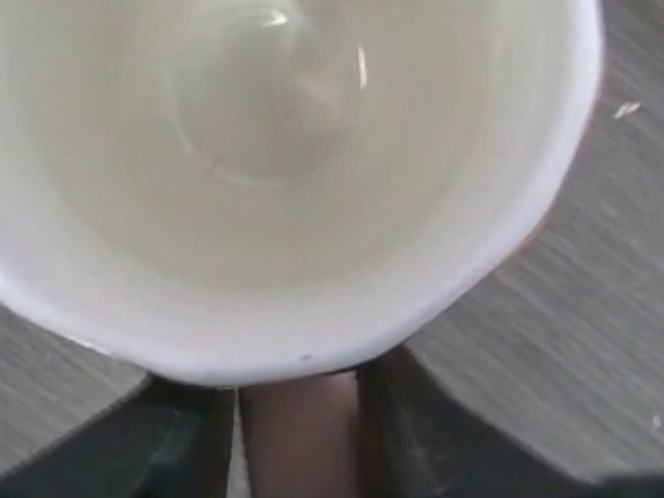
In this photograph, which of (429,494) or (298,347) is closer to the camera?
(429,494)

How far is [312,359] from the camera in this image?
0.10 metres

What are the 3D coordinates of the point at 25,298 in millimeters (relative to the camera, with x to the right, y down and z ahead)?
(-35, 6, 99)

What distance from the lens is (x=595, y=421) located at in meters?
0.22

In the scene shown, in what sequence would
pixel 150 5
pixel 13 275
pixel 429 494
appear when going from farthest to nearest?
1. pixel 150 5
2. pixel 13 275
3. pixel 429 494

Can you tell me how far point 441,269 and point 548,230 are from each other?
119 millimetres

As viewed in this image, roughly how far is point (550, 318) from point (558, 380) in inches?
0.60

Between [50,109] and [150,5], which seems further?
[150,5]

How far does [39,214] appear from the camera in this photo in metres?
0.11

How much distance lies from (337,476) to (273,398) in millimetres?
13

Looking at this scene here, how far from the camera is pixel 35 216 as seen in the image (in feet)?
0.35

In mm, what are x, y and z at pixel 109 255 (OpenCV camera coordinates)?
(-28, 1, 112)

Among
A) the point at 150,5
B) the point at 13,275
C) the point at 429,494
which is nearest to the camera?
the point at 429,494

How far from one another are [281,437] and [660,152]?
5.44 inches

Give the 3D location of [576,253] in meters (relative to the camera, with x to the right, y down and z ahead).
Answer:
(0.059, 0.001, 0.215)

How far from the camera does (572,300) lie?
216 mm

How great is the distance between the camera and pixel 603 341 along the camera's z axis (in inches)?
8.55

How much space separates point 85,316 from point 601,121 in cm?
15.0

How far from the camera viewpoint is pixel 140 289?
107 mm

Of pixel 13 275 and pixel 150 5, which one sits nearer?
pixel 13 275

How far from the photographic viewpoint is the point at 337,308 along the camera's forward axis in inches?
4.12

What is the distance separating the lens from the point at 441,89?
12.7cm
